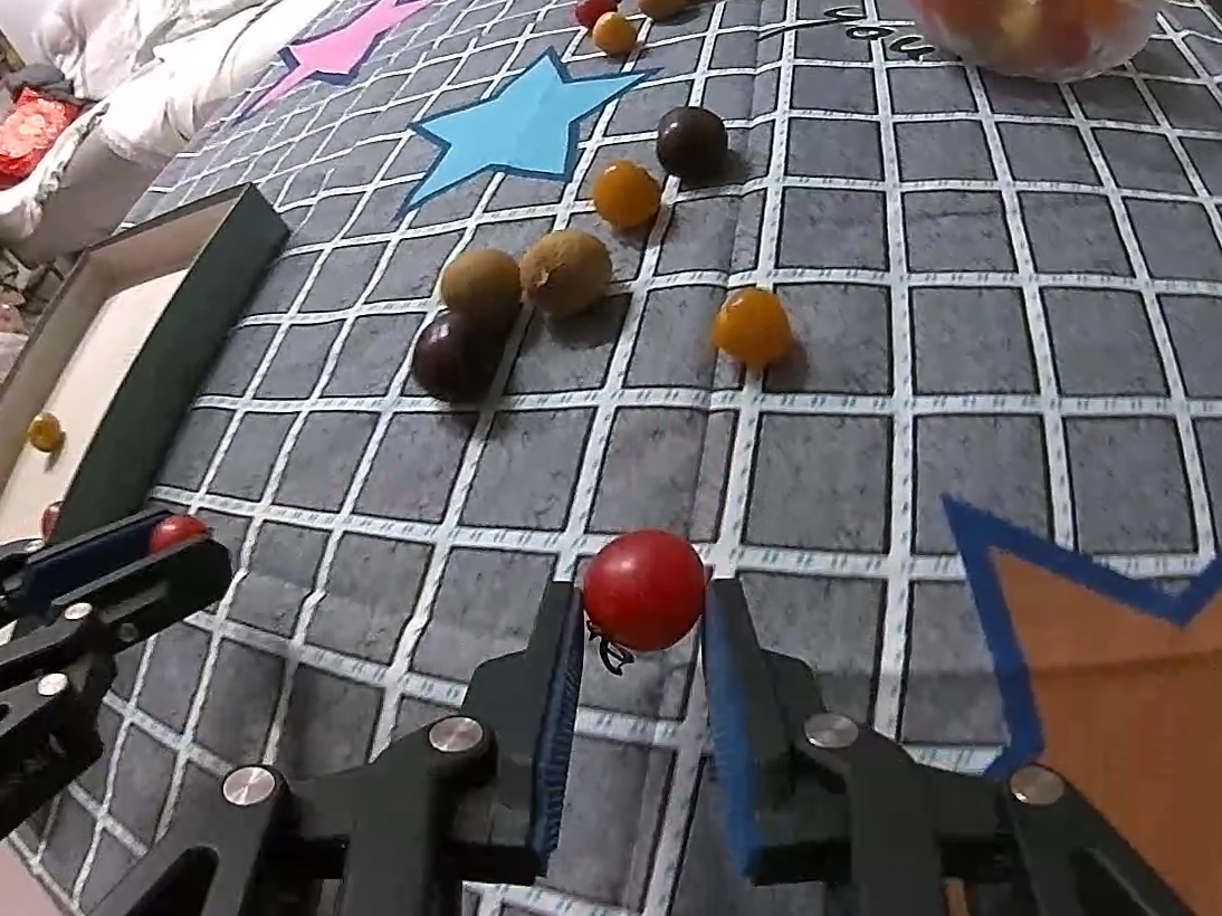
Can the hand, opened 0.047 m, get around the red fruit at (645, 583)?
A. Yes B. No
A.
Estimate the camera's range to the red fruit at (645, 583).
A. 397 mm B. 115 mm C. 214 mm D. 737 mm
B.
